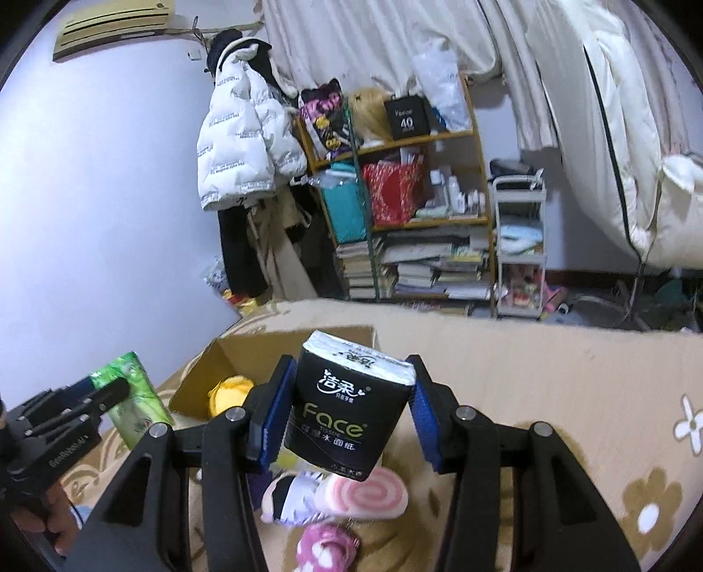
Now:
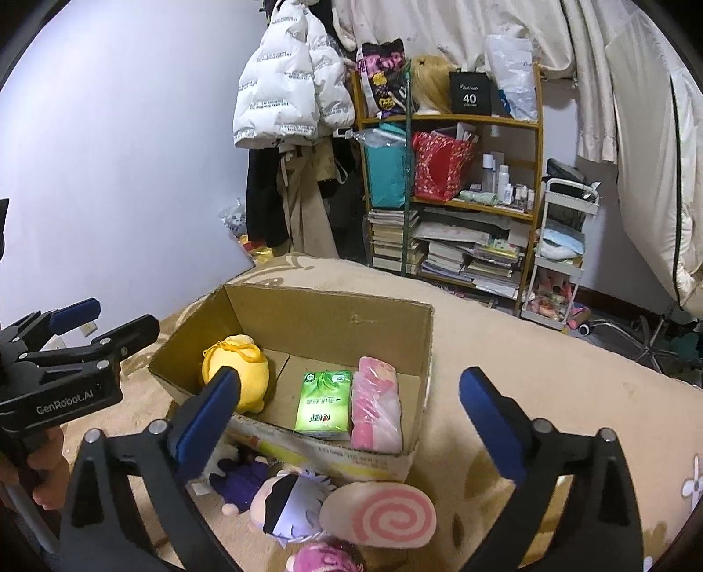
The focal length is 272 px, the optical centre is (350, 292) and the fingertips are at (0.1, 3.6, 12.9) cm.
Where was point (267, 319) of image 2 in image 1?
[255, 360]
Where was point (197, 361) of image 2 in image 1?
[204, 400]
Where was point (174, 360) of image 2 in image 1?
[186, 402]
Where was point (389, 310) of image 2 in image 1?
[346, 336]
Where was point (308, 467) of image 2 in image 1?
[304, 469]
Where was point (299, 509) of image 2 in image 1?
[298, 498]
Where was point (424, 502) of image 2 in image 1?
[393, 479]
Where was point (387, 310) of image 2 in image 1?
[345, 336]
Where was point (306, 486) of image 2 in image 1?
[302, 482]
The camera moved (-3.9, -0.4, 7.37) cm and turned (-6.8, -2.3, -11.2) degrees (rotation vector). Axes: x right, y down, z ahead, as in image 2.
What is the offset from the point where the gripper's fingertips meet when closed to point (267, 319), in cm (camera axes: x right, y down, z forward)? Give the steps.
Same point in image 1: (255, 360)
Lens distortion: too large to triangulate
Depth by eye ~ 31.7 cm
Right of the camera ~ -10.1 cm
Down from the camera ~ 3.3 cm
From the fingertips = (right, down, depth) - fingertips = (-10.1, 3.3, 31.7) - (0.1, 3.6, 12.9) = (-10.2, -0.3, 18.8) cm
Between the fingers? no
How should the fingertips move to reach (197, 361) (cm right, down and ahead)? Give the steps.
Same point in image 1: (204, 400)
Lens distortion: too large to triangulate
Depth by eye ~ 26.5 cm
Right of the camera ~ -17.3 cm
Down from the camera ~ 7.8 cm
From the fingertips = (right, down, depth) - fingertips = (-17.3, 7.8, 26.5) - (0.1, 3.6, 12.9) = (-17.4, 4.2, 13.6) cm
Between the fingers? no
